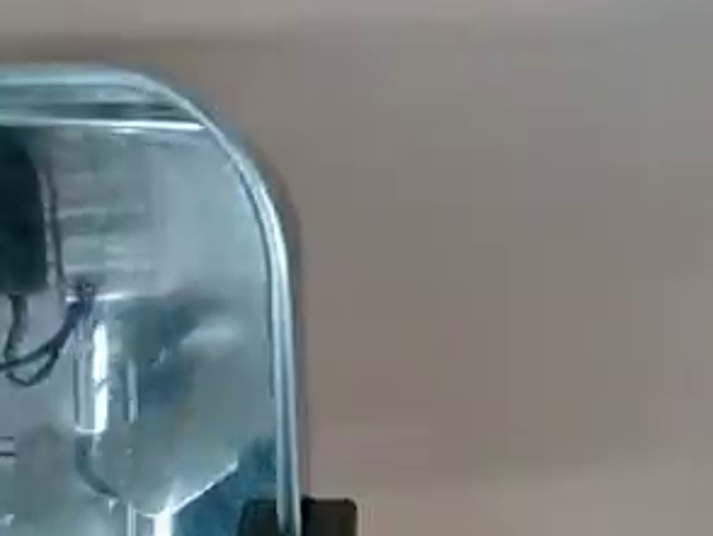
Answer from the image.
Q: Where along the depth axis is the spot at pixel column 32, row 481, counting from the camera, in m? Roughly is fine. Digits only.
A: 0.24
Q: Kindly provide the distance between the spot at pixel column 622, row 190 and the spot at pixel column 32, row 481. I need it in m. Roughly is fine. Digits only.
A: 0.30
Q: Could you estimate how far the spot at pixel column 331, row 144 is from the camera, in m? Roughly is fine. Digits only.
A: 0.41
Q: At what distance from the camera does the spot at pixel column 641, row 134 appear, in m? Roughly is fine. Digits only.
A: 0.44
